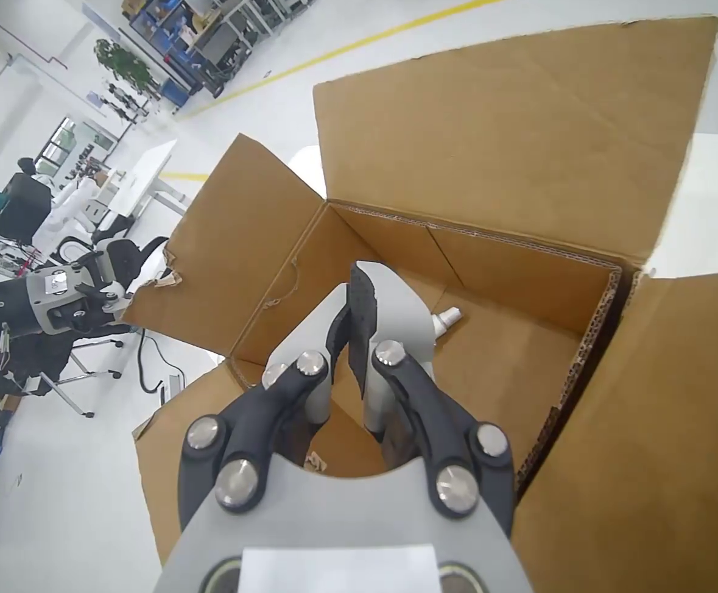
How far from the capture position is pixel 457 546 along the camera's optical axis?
0.06m

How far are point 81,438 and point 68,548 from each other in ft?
2.62

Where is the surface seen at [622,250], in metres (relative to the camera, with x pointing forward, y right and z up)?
(0.161, 0.149, 0.026)

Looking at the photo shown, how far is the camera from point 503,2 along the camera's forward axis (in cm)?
173.3

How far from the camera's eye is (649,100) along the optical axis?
12.6cm

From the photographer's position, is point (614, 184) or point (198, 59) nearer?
point (614, 184)

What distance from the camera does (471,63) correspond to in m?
0.18

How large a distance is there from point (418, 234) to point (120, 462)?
2.63m

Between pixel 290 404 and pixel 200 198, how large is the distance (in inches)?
10.88

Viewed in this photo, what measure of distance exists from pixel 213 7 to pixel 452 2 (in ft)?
11.26

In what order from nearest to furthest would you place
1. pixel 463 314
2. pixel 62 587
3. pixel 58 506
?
pixel 463 314 < pixel 62 587 < pixel 58 506

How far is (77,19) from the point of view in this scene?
11.769ft

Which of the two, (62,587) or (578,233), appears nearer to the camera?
(578,233)

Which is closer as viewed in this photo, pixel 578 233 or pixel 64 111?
pixel 578 233

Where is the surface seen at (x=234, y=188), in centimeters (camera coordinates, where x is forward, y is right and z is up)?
(29.2, -13.1, 11.0)

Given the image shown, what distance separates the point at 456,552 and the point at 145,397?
8.538ft

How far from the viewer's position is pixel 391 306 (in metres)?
0.10

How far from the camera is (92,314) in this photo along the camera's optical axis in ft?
0.90

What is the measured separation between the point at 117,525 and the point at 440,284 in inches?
100.31

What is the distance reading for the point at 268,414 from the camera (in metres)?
0.07

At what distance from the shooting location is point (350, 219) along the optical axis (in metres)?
0.36

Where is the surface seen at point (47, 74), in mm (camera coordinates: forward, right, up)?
(3766, -4734, 3386)

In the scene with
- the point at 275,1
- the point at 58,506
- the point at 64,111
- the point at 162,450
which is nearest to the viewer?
the point at 162,450
